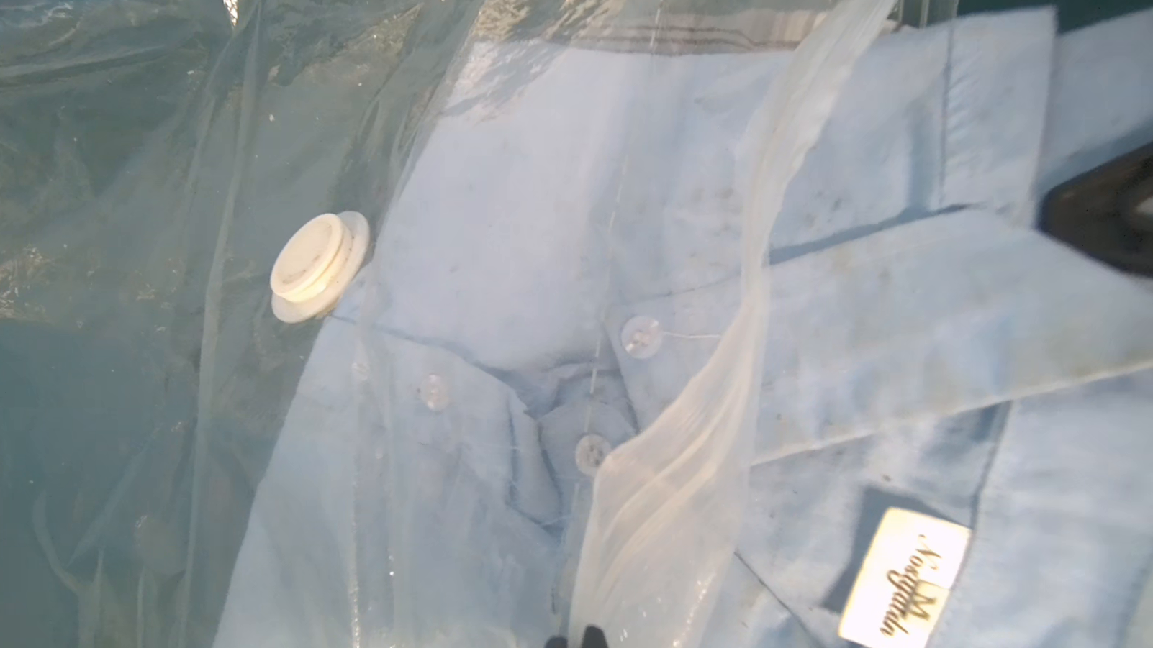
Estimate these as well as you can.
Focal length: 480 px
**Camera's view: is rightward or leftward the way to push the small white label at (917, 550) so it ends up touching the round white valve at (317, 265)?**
leftward

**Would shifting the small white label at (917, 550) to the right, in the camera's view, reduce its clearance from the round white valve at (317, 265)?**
no

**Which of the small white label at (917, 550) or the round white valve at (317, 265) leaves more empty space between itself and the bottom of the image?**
the round white valve

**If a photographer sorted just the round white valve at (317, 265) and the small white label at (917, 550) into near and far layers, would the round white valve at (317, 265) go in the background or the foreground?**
the background

